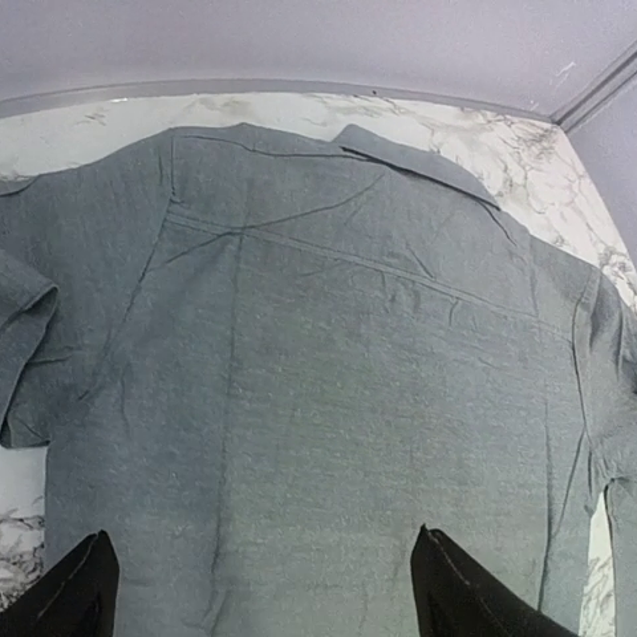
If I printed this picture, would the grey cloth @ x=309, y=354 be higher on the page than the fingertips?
yes
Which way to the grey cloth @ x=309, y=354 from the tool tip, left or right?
right
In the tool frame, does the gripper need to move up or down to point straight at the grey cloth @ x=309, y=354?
down
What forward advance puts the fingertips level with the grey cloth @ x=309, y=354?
17.9 centimetres
